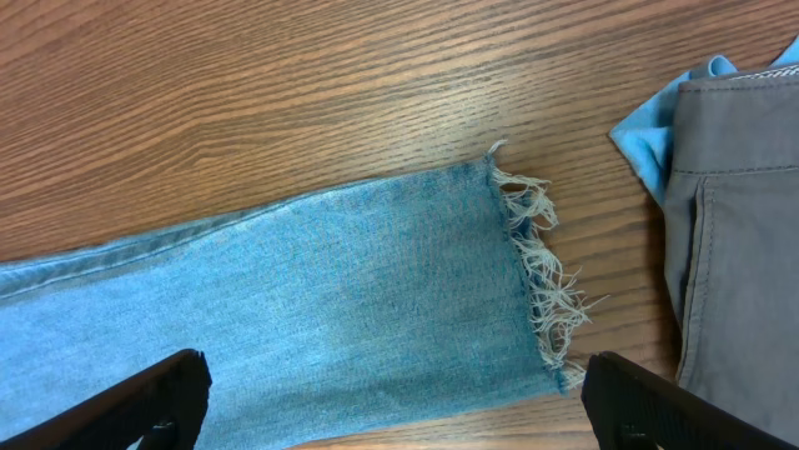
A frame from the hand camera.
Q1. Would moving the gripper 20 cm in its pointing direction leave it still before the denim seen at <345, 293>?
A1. No.

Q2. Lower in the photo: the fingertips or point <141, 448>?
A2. Point <141, 448>.

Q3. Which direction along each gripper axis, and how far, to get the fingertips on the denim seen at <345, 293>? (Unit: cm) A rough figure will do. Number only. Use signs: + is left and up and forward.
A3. [3, -7, 13]

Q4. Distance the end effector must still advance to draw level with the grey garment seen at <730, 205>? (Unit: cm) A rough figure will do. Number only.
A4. 8

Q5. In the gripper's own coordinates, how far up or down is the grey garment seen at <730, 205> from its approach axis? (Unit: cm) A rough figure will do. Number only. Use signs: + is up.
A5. 1

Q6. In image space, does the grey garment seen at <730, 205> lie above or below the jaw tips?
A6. Above.

